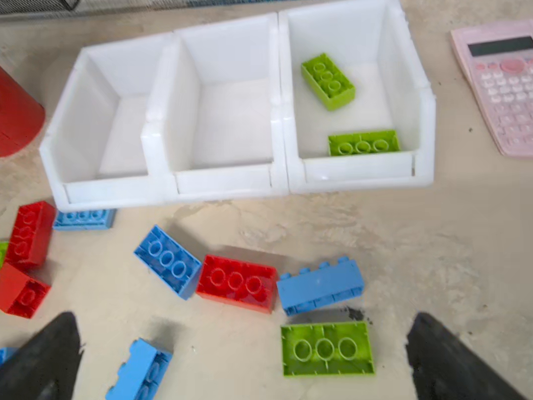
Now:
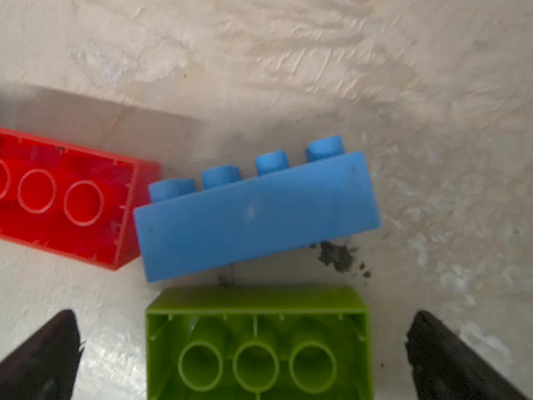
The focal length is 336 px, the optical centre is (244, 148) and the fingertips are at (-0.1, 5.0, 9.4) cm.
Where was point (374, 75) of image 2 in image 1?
[362, 237]
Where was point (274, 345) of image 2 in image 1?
[331, 339]
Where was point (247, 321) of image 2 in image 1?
[319, 330]
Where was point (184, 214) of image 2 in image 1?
[295, 282]
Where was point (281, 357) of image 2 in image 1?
[334, 344]
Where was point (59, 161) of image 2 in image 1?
[243, 269]
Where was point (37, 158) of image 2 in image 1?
[235, 268]
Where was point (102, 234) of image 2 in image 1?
[262, 297]
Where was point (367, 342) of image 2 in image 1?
[368, 337]
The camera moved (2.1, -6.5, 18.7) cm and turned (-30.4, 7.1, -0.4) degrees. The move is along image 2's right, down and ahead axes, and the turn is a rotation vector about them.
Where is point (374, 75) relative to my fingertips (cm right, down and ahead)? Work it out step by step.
Same point in image 1: (362, 237)
Lens distortion: small
With the camera's turn undone = (362, 237) rotated by (30.4, -7.1, 0.4) degrees = (316, 55)
Shift in x = 316 - 374 = -58 px
Pixels from centre = 316 - 244 = 72 px
Depth = (focal length · move right - pixels from centre · move ahead) / shift = (336 · 2.1 - 72 · 18.7) / (-58) = (705.6 - 1346.4) / (-58) = -640.8 / (-58) = 11.0 cm
Right of the camera = (x - centre x) · depth / focal length = (374 - 244) · 11.0 / 336 = 4.3 cm
Down from the camera = (y - centre y) · depth / focal length = (75 - 148) · 11.0 / 336 = -2.4 cm
From the fingertips = (right, down, depth) - fingertips = (4.3, -2.4, 11.0) - (-0.1, 5.0, 9.4) = (4.4, -7.4, 1.6) cm
Would the fingertips close on that exact spot? no
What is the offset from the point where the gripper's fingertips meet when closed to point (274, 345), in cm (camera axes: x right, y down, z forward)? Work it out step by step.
Same point in image 1: (331, 339)
Lens distortion: small
With the camera's turn undone = (331, 339) rotated by (30.4, -7.1, 0.4) degrees = (278, 142)
Shift in y = 142 - 345 = -203 px
Pixels from centre = 142 - 148 = -6 px
Depth = (focal length · move down - pixels from centre · move ahead) / shift = (336 · (-6.5) - (-6) · 18.7) / (-203) = (-2184 - (-112.2)) / (-203) = -2071.8 / (-203) = 10.2 cm
Right of the camera ≈ 0.9 cm
Down from the camera ≈ 5.6 cm
From the fingertips = (right, down, depth) - fingertips = (0.9, 5.6, 10.2) - (-0.1, 5.0, 9.4) = (1.0, 0.6, 0.8) cm
Would the fingertips close on that exact spot? yes
